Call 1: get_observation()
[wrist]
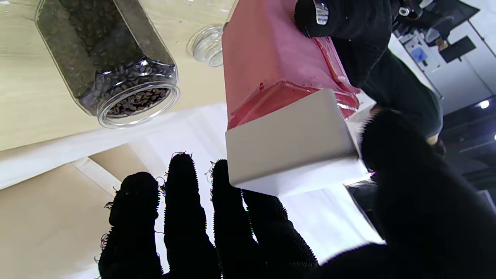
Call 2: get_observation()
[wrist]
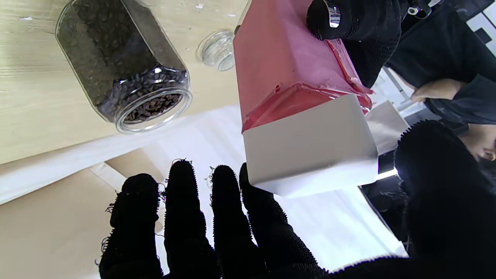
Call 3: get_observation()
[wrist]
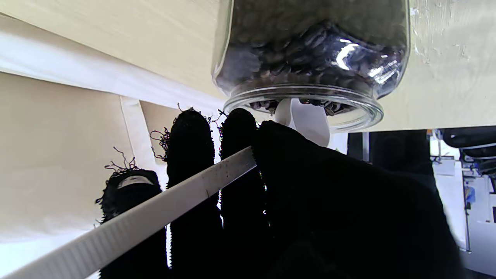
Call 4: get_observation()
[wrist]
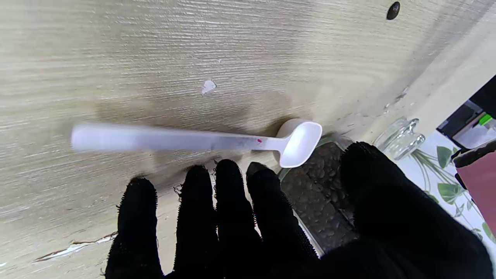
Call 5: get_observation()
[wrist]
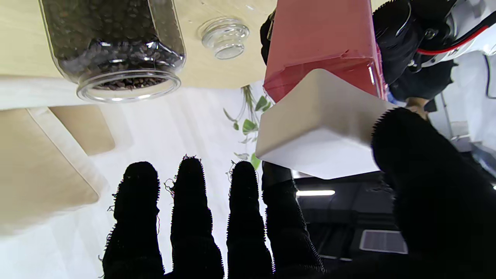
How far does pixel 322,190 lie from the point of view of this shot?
164.7 inches
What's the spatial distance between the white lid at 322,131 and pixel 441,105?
175.1 inches
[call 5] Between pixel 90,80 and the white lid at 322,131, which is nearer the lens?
the white lid at 322,131
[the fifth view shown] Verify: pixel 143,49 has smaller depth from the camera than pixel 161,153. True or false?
true
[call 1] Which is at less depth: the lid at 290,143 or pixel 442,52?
the lid at 290,143
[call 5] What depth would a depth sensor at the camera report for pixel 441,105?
128.8 inches
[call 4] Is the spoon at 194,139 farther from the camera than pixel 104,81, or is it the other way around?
the spoon at 194,139
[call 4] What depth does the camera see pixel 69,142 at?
3.8 inches
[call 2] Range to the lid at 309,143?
3.8 inches
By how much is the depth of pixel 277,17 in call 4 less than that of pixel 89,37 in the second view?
4.2 inches
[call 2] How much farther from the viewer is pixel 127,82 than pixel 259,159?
4.4 inches
